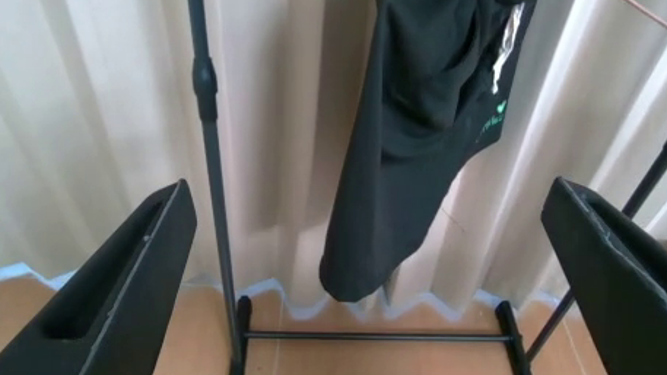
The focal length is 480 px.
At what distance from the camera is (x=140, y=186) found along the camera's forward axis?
108.0 centimetres

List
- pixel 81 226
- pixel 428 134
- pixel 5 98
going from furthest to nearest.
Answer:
pixel 81 226 > pixel 5 98 > pixel 428 134

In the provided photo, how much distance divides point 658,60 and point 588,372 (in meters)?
0.872

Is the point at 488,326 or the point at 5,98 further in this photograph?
the point at 488,326

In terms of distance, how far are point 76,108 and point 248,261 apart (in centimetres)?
57.0

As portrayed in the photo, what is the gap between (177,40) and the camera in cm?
86.6

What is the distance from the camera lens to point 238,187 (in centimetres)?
109.9

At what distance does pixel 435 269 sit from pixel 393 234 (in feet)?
2.424

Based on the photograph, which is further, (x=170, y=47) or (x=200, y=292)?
(x=200, y=292)

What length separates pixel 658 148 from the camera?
103.0 cm

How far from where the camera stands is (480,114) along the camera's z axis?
750 millimetres

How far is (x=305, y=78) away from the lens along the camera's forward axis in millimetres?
890

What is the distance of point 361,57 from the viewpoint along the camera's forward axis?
87.6 centimetres

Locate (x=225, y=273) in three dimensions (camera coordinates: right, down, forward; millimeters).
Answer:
(-217, 174, 950)

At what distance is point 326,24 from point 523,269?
0.876 metres

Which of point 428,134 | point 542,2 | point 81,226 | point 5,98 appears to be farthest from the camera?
point 81,226

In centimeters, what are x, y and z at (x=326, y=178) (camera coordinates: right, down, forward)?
(-1.6, -1.9, 106.1)

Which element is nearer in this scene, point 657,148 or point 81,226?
point 657,148

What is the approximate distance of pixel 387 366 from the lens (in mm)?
1256

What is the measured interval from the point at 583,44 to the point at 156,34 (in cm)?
76.5

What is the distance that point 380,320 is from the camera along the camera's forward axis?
4.503 ft

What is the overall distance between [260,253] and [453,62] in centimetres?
89.4

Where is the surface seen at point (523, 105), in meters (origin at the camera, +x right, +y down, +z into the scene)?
(0.363, -0.156, 0.912)
